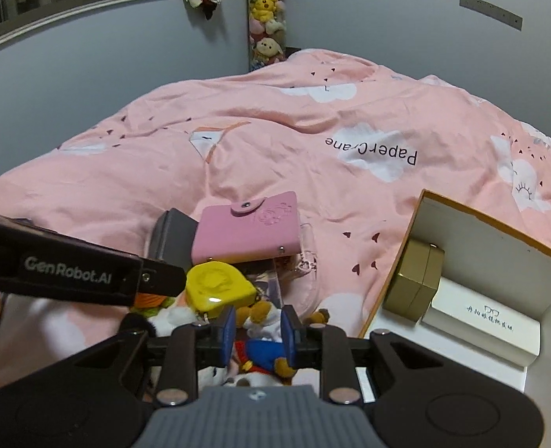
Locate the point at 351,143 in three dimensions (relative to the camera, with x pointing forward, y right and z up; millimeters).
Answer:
(512, 139, 148)

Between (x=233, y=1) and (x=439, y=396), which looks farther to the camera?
(x=233, y=1)

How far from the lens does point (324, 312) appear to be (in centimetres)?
24.3

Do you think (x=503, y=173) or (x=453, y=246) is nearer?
(x=453, y=246)

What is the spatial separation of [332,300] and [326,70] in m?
0.69

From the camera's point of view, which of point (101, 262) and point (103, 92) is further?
point (103, 92)

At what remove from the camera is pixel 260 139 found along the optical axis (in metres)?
0.46

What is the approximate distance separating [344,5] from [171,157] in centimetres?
188.4

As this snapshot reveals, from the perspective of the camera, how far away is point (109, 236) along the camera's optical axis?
0.24 metres

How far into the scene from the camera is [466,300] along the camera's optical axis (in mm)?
263

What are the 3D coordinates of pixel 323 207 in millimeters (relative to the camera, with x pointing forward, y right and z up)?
(406, 67, 24)

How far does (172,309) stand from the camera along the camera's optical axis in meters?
0.22

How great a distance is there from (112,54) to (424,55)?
180.3 cm

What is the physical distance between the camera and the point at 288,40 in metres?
1.88

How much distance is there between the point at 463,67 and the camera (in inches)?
54.17

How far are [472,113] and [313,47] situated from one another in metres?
1.73

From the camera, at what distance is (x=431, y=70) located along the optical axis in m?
1.52
